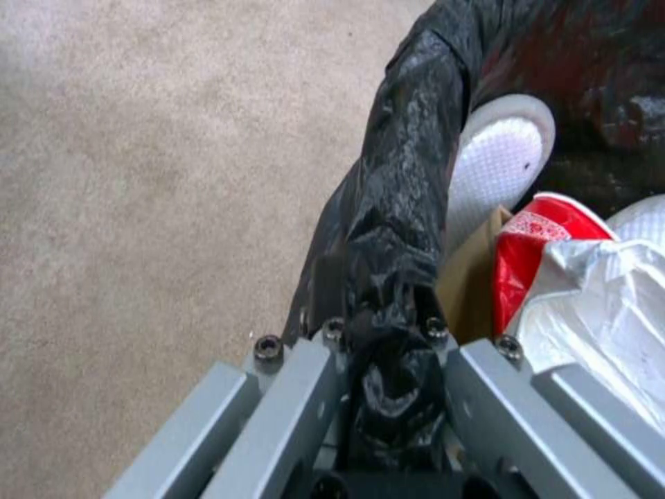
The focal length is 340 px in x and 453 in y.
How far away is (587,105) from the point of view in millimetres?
167

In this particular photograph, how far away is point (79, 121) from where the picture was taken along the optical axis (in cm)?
56.3

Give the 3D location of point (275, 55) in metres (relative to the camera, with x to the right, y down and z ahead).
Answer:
(-0.131, -0.336, 0.791)

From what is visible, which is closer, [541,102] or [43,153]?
[541,102]

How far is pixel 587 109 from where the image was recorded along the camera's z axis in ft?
0.55

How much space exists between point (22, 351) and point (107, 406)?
0.11 m

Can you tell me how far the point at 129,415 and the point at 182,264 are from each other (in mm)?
166

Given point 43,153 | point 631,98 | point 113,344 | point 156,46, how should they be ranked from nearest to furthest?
point 631,98 → point 113,344 → point 43,153 → point 156,46

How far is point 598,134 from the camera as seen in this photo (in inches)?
6.83

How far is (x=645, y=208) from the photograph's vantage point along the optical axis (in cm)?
18.0

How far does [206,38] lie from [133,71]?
173mm

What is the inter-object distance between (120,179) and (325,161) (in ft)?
1.17

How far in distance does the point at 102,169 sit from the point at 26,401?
0.892 feet

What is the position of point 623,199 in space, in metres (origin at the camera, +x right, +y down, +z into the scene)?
(0.164, -0.020, 0.189)

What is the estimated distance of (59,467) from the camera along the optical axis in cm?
36.1

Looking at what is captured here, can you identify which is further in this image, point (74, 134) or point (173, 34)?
point (173, 34)

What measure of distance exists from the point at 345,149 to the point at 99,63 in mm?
483

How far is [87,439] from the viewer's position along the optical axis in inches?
14.86

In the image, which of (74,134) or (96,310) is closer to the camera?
(96,310)

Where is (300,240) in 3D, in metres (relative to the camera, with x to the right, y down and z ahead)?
(-0.053, -0.008, 0.575)

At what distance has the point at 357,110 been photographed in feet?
2.57

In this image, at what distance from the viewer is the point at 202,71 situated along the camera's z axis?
0.70m

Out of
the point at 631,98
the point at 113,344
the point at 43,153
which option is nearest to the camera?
the point at 631,98
